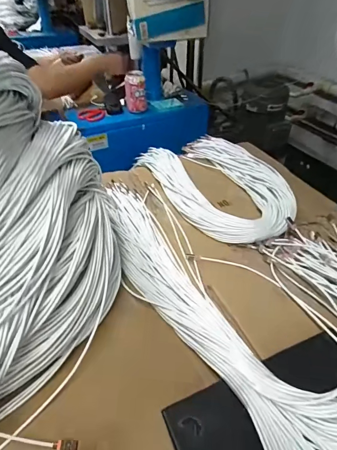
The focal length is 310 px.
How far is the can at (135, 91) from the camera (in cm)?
97.0
